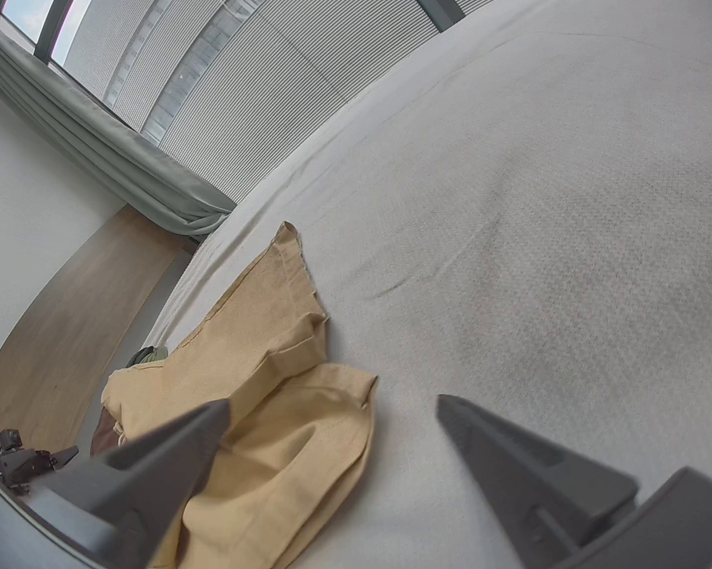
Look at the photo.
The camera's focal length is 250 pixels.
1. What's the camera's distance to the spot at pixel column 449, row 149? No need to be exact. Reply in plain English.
The range from the camera to the spot at pixel column 449, row 149 is 7 inches.
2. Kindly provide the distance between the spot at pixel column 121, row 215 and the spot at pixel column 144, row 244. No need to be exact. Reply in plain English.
The Euclidean distance from the spot at pixel column 121, row 215 to the spot at pixel column 144, row 244 measures 8 inches.
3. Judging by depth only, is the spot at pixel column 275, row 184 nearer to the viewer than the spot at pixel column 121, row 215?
yes
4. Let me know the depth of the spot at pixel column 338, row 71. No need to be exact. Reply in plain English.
The camera sees the spot at pixel column 338, row 71 at a depth of 33 inches.
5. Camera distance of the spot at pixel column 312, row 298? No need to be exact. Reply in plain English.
The spot at pixel column 312, row 298 sits 7 inches from the camera.
